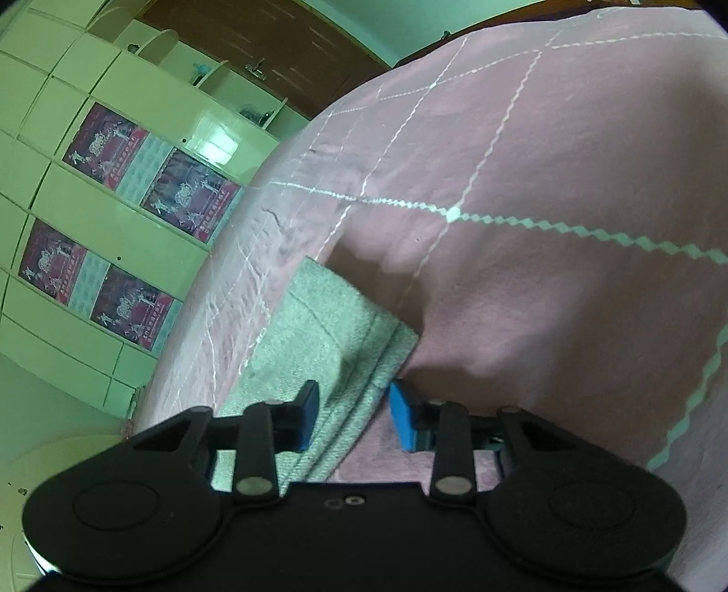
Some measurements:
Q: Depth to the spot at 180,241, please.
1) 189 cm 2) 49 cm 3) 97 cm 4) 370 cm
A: 1
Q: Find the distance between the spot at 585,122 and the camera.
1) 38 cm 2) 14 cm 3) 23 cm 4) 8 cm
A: 2
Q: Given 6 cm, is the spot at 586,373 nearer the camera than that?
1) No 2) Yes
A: 1
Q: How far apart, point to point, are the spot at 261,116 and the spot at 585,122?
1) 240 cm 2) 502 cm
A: 1
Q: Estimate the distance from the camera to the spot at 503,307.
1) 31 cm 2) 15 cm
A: 2
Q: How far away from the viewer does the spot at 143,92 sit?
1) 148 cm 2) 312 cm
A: 1
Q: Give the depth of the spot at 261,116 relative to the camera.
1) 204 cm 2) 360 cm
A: 1
